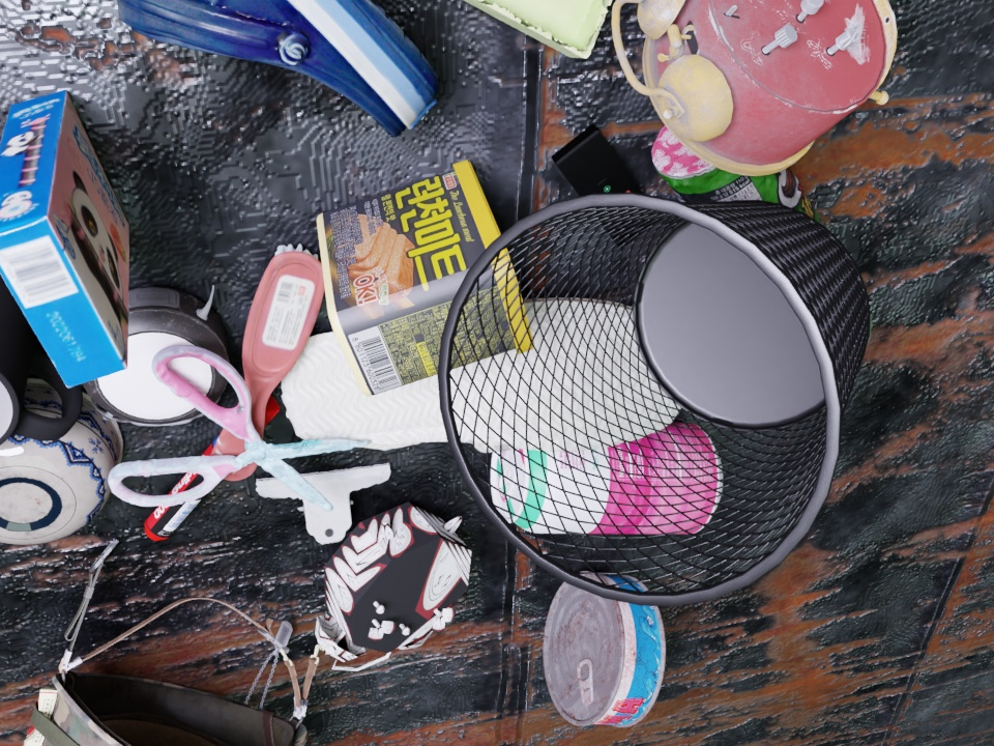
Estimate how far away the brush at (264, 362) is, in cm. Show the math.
Edge pixels: (305, 250), (232, 455)
Actual span across the line of sight ≈ 14.2 cm
Span in pixels = √((305 − 232)² + (455 − 250)²) = 218 px
Focal length ≈ 950 px
Depth = focal length × actual span ÷ span in pixels = 950 × 14.2 ÷ 218 = 61.9 cm
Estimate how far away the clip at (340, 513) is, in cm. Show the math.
Edge pixels: (255, 490), (390, 474)
Actual span across the line of sight ≈ 10.5 cm
Span in pixels = √((390 − 255)² + (490 − 474)²) = 136 px
Depth = focal length × actual span ÷ span in pixels = 950 × 10.5 ÷ 136 = 73.3 cm
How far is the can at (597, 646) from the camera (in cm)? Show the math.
Edge pixels: (579, 588), (579, 726)
Actual span across the line of sight ≈ 12.1 cm
Span in pixels = 726 − 588 = 138 px
Depth = focal length × actual span ÷ span in pixels = 950 × 12.1 ÷ 138 = 83.3 cm
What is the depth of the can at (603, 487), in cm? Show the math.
Edge pixels: (489, 478), (720, 478)
Actual span across the line of sight ≈ 17.9 cm
Span in pixels = 720 − 489 = 231 px
Depth = focal length × actual span ÷ span in pixels = 950 × 17.9 ÷ 231 = 73.6 cm
